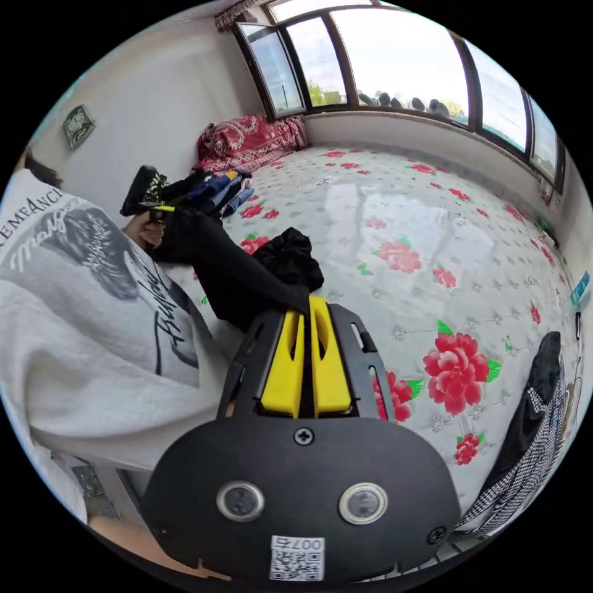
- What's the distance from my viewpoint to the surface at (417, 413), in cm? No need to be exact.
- approx. 24 cm
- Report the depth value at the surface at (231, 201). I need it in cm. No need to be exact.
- approx. 76 cm
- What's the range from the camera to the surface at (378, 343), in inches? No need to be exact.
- approx. 13 in
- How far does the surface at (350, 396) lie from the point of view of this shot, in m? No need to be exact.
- approx. 0.06 m
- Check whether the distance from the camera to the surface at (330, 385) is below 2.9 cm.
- nope
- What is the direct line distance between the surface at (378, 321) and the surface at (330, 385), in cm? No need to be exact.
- approx. 34 cm
